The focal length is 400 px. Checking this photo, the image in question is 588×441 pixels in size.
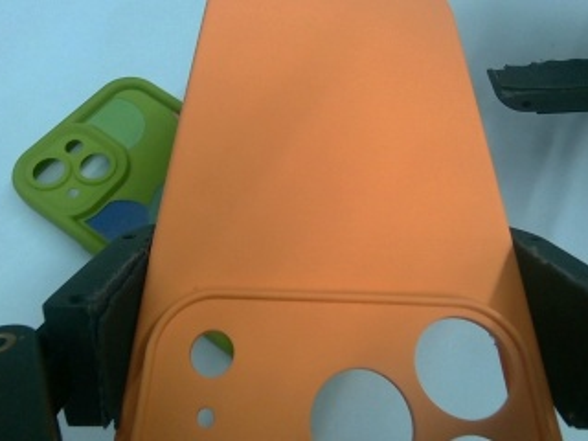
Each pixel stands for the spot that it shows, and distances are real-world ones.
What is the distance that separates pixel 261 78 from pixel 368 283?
5.4 cm

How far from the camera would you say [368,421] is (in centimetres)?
14.9

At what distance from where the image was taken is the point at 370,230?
7.7 cm

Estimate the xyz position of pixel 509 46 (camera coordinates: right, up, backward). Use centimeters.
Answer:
(12.8, 10.3, -23.7)

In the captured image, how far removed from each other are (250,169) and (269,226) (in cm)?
1.4

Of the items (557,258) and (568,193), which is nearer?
(557,258)

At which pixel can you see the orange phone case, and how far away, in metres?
[331, 173], 0.082 metres

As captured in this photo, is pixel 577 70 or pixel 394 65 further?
pixel 577 70

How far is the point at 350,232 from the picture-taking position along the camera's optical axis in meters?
0.076

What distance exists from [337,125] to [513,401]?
6.1 cm

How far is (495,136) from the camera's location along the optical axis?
8.25 inches

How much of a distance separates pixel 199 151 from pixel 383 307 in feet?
0.157

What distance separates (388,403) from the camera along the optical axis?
0.153 metres

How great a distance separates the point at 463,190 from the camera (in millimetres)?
82

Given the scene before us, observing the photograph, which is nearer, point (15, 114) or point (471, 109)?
point (471, 109)

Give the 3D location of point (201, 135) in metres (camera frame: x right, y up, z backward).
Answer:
(-0.020, 0.018, -0.085)

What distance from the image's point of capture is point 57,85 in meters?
0.194

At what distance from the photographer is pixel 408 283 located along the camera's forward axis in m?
0.072
